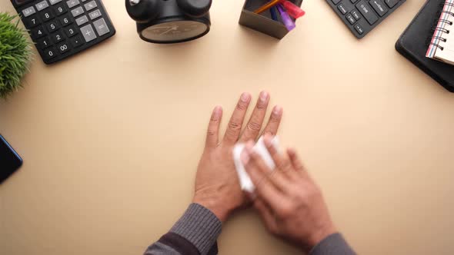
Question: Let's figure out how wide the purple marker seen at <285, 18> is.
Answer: Best guess: 11 millimeters.

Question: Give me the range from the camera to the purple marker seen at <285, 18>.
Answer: Maybe 514 millimeters.

